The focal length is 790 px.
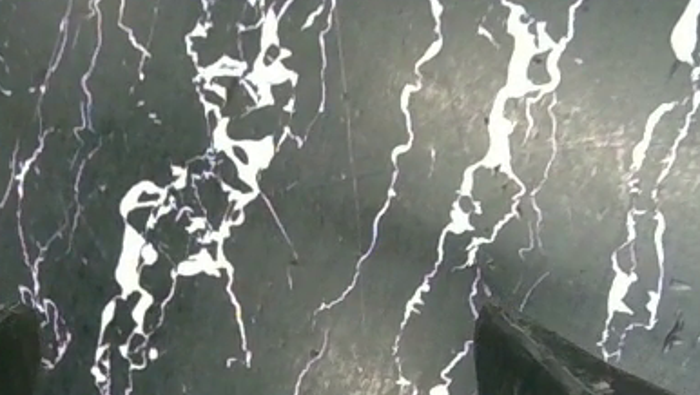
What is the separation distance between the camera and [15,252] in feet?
1.137

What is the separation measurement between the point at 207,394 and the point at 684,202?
20.5 cm

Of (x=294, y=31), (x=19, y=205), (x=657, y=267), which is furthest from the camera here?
(x=19, y=205)

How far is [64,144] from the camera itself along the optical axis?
0.342 metres

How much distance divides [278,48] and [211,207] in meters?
0.072

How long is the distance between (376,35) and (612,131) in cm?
9.8

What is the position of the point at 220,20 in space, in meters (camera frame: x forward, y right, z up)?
(0.330, -0.055, 0.074)

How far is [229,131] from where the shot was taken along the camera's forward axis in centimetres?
33.0

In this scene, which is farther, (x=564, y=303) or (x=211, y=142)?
(x=211, y=142)

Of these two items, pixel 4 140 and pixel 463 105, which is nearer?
pixel 463 105

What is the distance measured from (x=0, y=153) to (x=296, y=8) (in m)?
0.150

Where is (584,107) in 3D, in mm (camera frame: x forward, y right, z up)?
(306, 88, 34)

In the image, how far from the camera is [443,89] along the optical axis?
31.5 cm

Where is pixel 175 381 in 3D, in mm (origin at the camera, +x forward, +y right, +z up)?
(334, -76, -80)

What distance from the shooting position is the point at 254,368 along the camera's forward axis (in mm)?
328

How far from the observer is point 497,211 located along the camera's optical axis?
31.2 centimetres

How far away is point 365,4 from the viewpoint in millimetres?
320

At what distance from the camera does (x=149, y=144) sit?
0.335m

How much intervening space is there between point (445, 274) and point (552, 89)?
8.2cm

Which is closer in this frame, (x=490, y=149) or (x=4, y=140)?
(x=490, y=149)

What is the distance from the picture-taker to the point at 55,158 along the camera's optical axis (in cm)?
34.3

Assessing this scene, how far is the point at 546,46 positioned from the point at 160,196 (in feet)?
0.553

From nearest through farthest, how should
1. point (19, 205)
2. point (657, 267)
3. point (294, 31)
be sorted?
point (657, 267) → point (294, 31) → point (19, 205)
